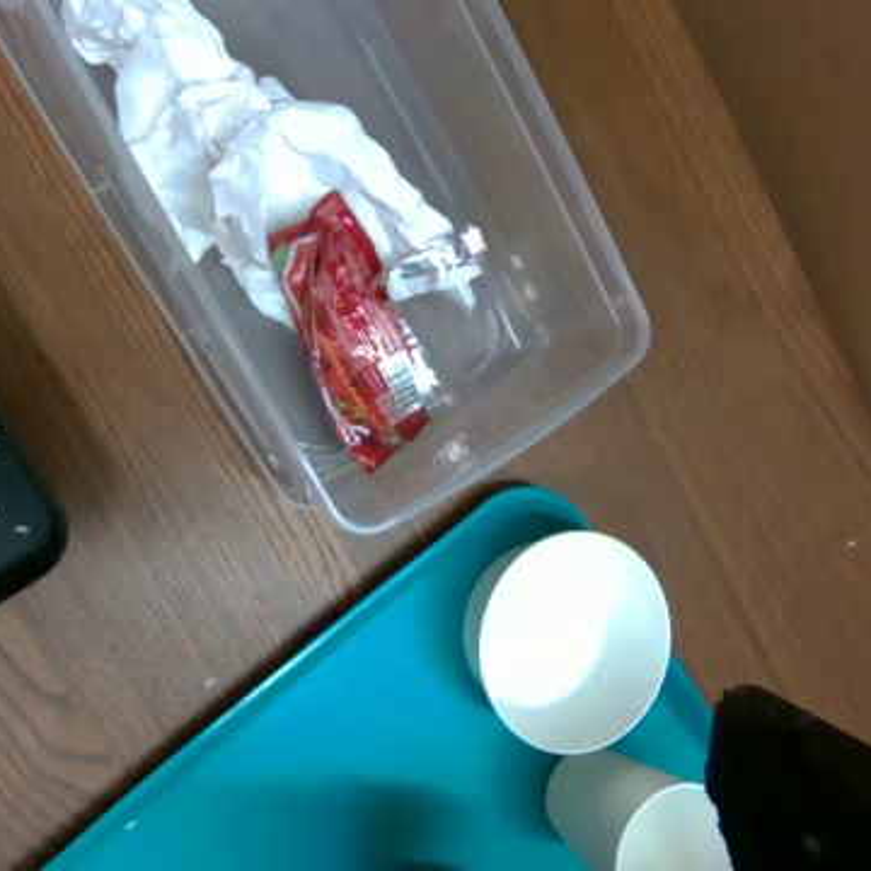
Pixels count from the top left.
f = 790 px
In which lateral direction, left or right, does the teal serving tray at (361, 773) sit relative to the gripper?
Right.
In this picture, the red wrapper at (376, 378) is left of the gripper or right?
Right.
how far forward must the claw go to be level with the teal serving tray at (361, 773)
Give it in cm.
24.1 cm.
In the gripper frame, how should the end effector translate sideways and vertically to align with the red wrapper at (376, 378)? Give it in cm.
Right 1.9 cm, down 8.1 cm.
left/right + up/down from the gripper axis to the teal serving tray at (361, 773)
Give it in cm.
Right 1.3 cm, down 29.0 cm.
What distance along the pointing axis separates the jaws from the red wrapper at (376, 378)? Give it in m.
0.313 m.
